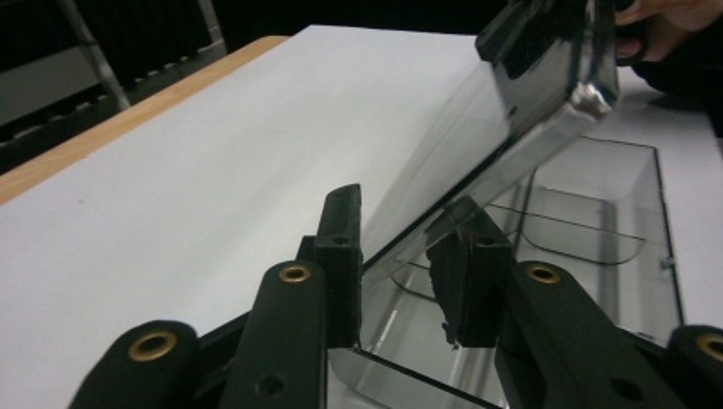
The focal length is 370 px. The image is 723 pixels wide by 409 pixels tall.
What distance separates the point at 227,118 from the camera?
0.384 metres

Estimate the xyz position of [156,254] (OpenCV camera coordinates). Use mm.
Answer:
(-137, 33, 245)

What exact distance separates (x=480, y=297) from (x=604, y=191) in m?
0.228

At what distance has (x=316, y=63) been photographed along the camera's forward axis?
0.481m

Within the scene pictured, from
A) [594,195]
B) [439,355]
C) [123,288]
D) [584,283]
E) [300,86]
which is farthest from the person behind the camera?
[300,86]

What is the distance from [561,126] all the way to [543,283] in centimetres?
2.9

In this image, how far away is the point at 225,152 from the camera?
0.334 m

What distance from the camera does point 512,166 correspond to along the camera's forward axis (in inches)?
2.81

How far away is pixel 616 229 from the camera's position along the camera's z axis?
22.9 centimetres

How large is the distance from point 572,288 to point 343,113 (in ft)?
1.072

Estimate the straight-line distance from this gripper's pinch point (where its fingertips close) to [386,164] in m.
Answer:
0.192

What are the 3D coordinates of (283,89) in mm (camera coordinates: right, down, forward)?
(-90, -134, 428)

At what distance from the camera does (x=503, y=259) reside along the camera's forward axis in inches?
2.97

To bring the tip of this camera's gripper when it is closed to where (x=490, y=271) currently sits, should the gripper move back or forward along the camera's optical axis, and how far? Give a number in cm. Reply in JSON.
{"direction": "back", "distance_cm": 3.7}

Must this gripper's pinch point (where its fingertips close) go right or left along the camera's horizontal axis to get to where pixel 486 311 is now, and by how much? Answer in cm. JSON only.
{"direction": "right", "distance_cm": 1.7}

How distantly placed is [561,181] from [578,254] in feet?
0.244

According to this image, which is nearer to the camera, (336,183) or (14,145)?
(336,183)

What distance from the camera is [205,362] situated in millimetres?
62

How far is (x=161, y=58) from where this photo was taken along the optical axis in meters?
1.898

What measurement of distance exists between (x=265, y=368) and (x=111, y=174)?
1.125 feet

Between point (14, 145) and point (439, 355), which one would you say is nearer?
point (439, 355)

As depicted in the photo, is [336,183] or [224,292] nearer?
[224,292]

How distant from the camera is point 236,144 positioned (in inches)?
13.57

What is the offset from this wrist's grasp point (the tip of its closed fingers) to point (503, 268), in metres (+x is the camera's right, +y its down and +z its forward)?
(0.020, 0.006, -0.038)

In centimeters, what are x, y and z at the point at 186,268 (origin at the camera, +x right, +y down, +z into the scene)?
(-11.1, 4.0, 23.3)

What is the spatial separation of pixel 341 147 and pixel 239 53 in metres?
0.366

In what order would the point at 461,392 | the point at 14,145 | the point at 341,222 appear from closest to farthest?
the point at 341,222, the point at 461,392, the point at 14,145
